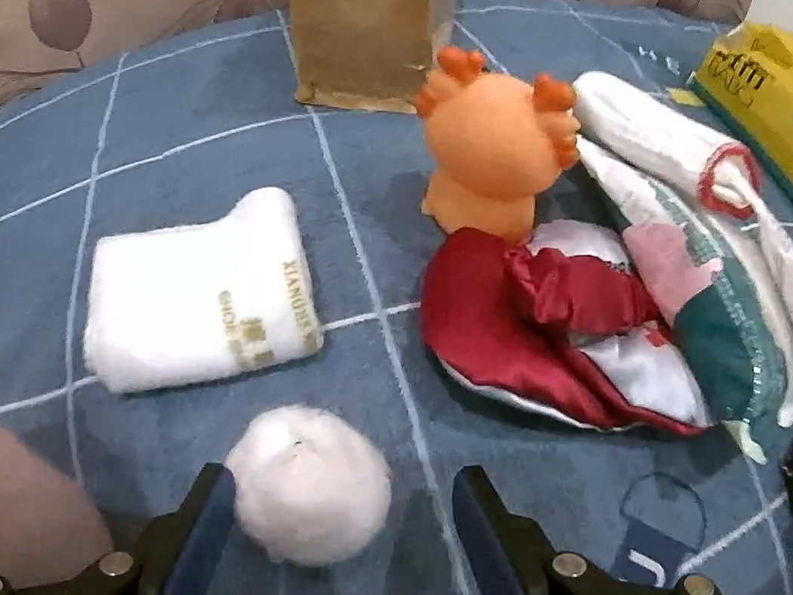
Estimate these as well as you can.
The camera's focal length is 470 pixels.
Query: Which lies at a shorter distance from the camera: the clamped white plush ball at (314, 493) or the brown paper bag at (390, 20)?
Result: the clamped white plush ball
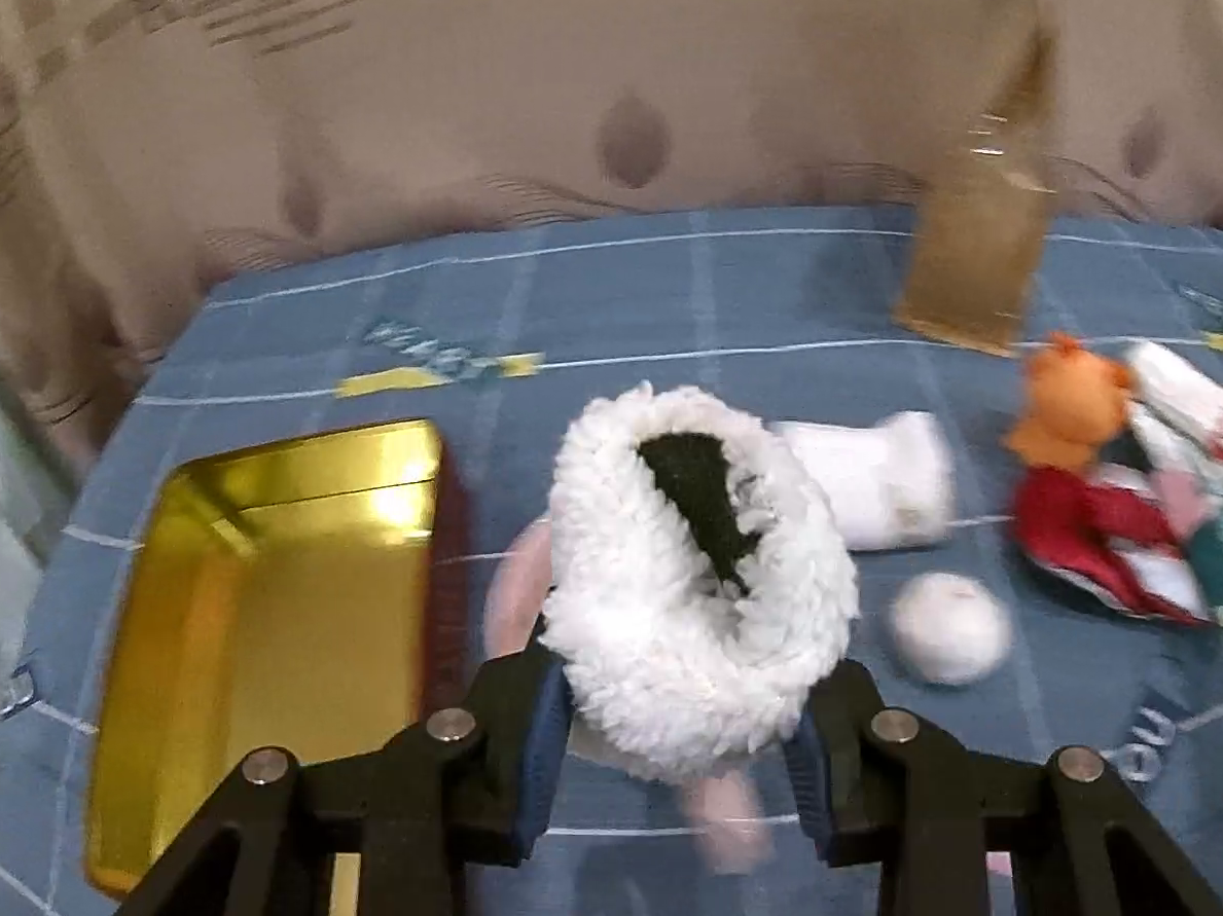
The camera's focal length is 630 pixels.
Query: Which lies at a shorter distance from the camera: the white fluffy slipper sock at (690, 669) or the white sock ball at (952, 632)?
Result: the white fluffy slipper sock
